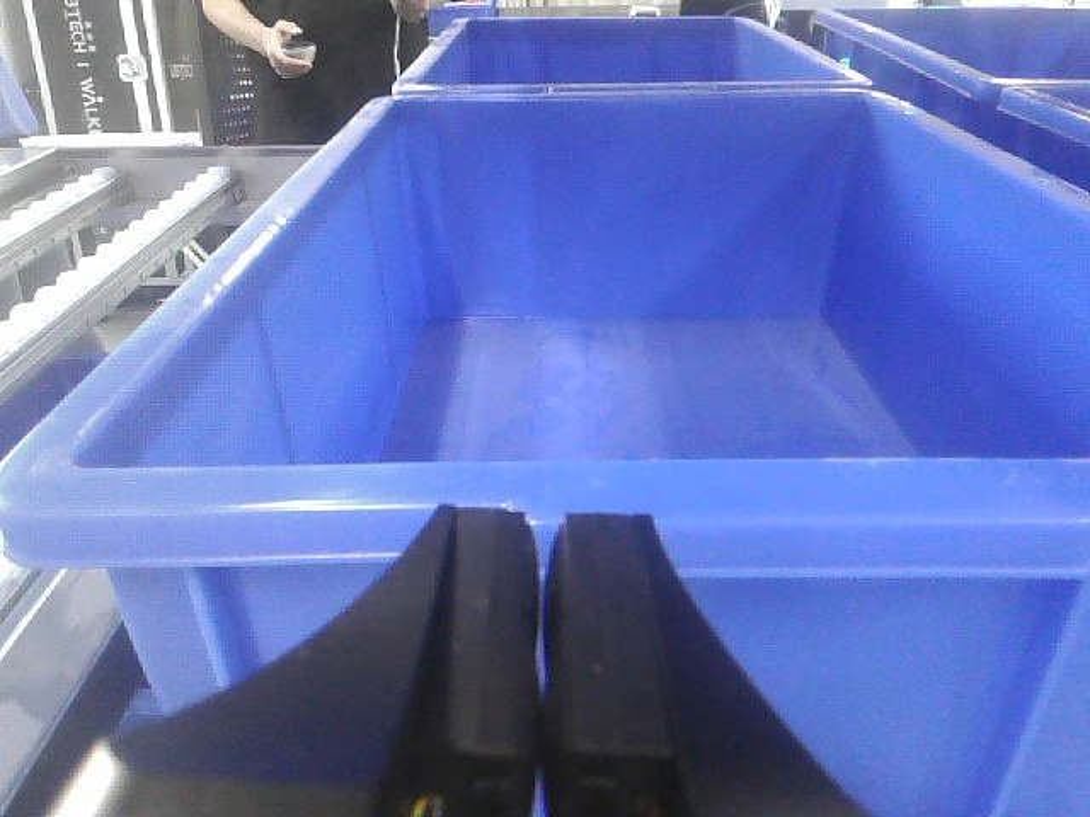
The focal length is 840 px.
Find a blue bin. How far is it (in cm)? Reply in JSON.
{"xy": [532, 55], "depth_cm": 99.2}
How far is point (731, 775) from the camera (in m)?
0.07
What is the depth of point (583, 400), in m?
0.53
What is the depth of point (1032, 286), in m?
0.37
